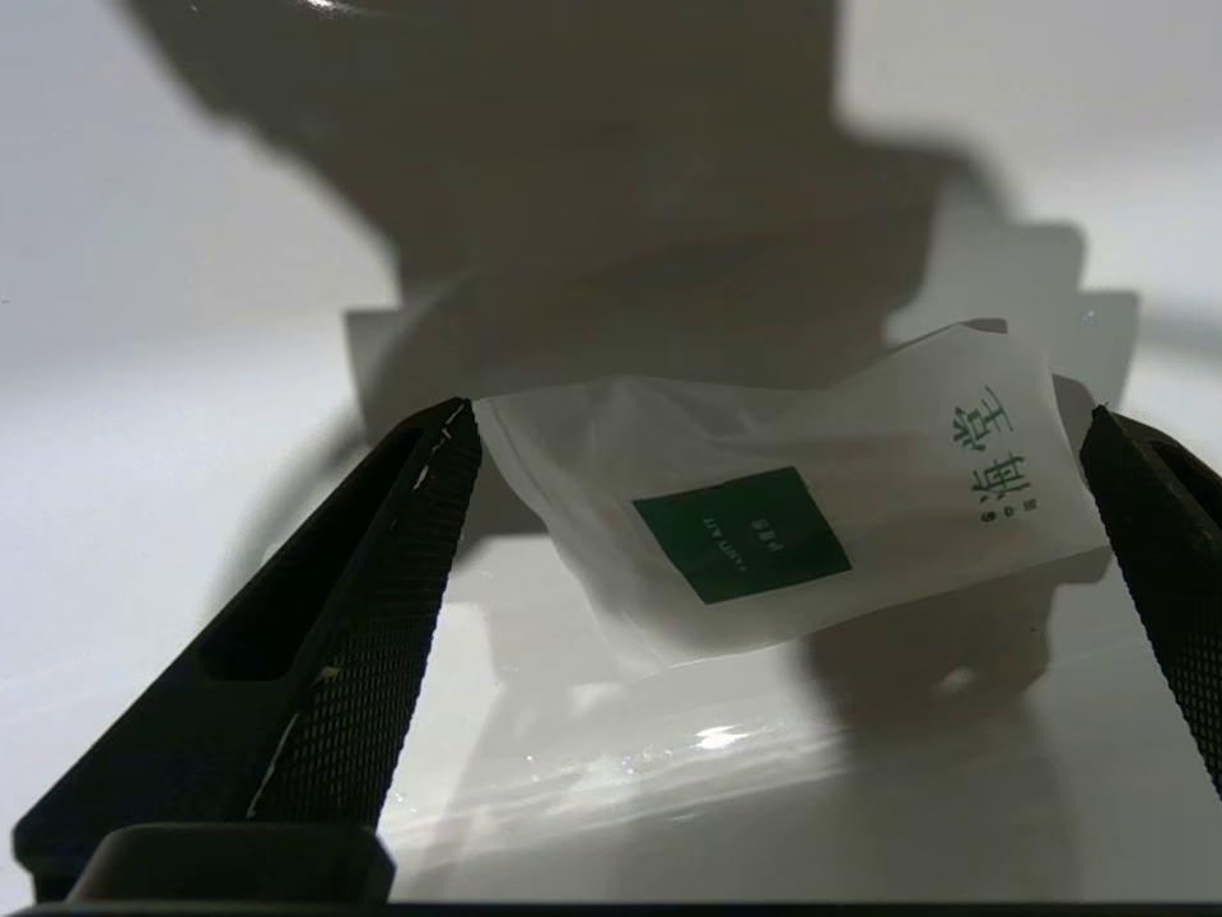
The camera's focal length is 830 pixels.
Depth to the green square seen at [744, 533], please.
~5.2 inches
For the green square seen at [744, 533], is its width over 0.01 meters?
yes
